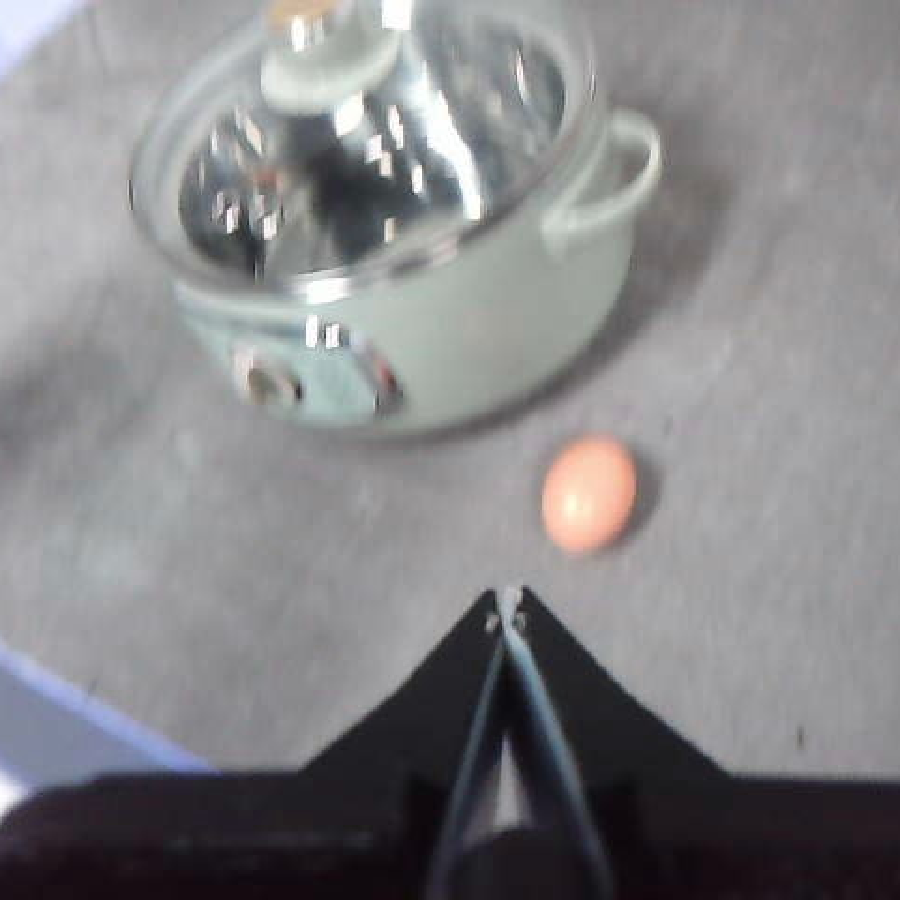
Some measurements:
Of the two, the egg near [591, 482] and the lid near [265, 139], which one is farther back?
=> The lid.
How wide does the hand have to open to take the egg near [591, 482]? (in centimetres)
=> 4.3 cm.
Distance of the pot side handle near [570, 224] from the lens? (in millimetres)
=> 367 mm.
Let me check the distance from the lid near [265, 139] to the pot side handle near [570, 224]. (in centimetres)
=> 22.3 cm.
